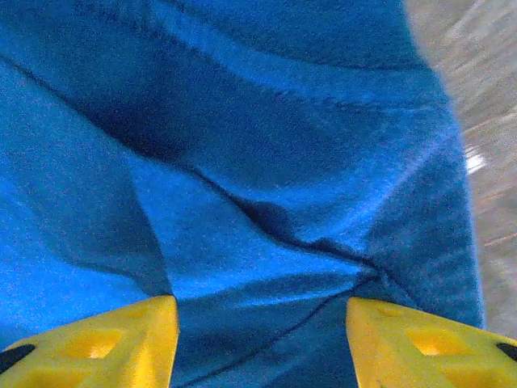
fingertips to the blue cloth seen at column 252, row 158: 4.8 cm
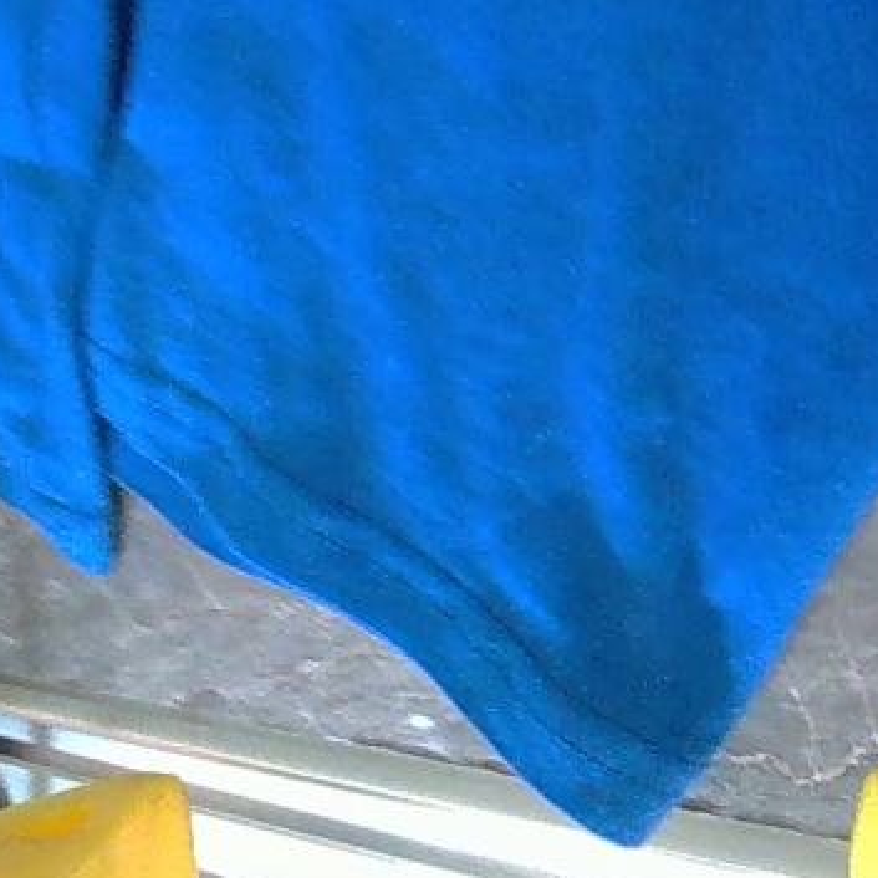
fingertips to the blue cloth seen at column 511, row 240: 7.6 cm
